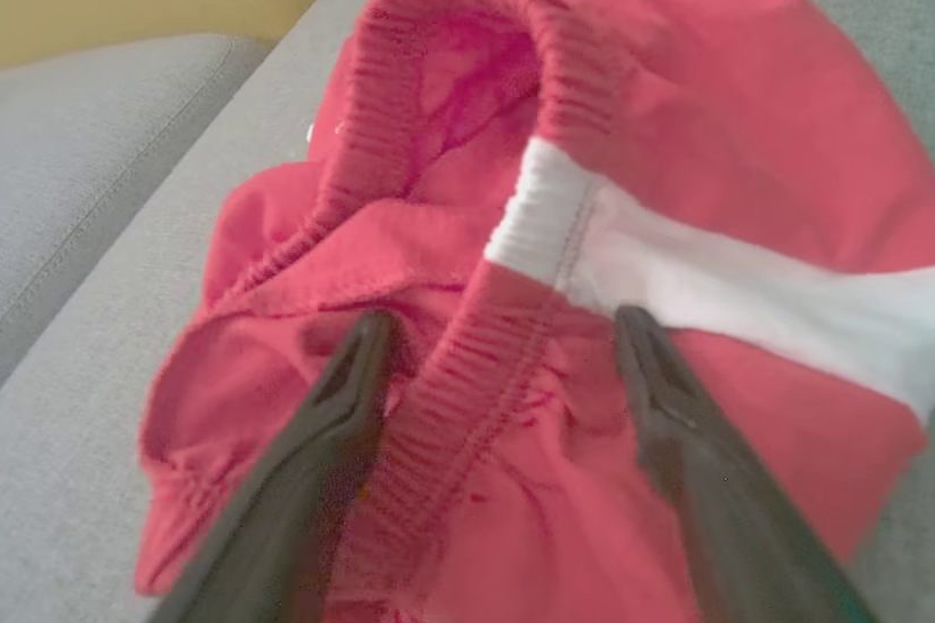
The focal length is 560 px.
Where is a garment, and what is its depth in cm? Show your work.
Position in the image: (615, 134)
Edge pixels: (235, 191), (909, 457)
Apparent size = sqrt((909 - 235)**2 + (457 - 191)**2) = 725 px
True size ~ 14.0 cm
Distance = focal length * true size / apparent size = 560 * 14.0 / 725 = 10.8 cm
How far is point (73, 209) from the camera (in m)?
0.447
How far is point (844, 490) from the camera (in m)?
0.089
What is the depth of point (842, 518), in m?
0.088
